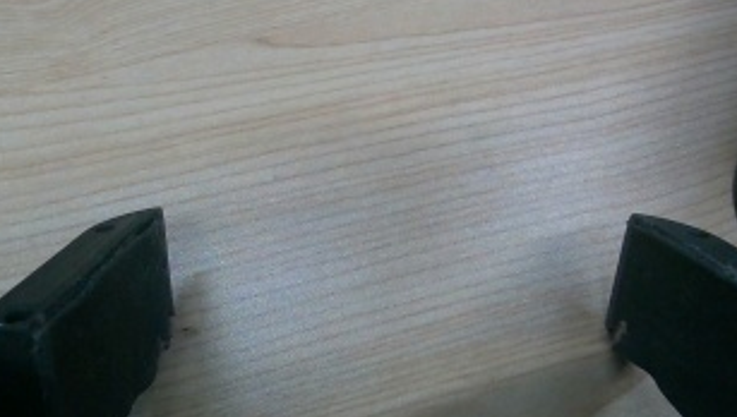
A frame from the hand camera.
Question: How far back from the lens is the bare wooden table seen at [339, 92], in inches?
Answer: 6.1 inches

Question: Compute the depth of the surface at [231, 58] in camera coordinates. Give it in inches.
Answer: 6.1 inches

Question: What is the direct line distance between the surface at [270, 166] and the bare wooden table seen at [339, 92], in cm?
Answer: 3.1 centimeters

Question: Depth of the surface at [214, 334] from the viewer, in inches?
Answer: 5.0 inches

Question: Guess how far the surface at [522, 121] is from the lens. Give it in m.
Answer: 0.156 meters

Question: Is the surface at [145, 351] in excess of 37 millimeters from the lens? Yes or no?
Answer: yes

